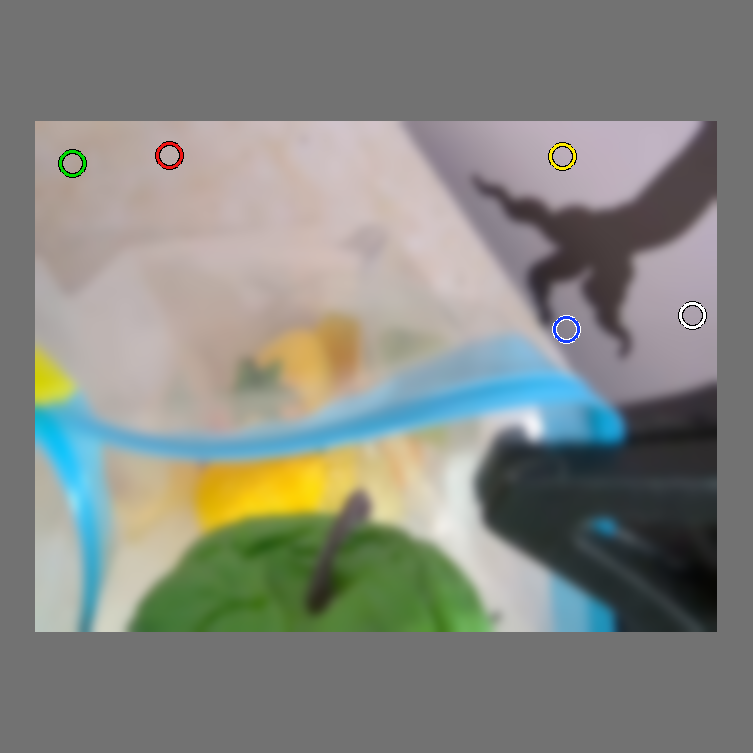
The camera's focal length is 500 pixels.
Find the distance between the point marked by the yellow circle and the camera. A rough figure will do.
54 centimeters
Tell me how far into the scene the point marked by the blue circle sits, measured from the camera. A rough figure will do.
63 centimeters
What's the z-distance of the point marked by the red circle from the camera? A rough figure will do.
34 centimeters
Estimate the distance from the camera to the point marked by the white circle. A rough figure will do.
56 centimeters
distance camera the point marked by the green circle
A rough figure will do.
30 centimeters
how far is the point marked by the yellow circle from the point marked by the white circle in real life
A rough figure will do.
20 centimeters
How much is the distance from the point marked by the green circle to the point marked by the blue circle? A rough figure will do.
54 centimeters
